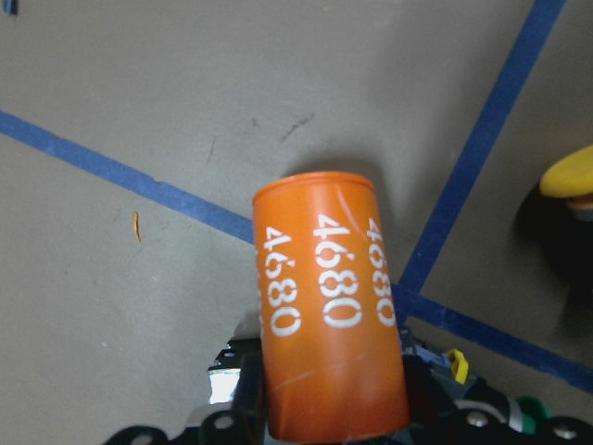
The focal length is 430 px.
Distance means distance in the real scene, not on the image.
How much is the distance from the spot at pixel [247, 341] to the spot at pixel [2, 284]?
It comes to 126 millimeters.
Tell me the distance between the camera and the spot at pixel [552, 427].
It's 104 millimeters away.
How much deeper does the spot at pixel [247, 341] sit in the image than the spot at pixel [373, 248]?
I'd say 54 millimeters.
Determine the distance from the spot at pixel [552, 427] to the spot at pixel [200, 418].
88 millimeters
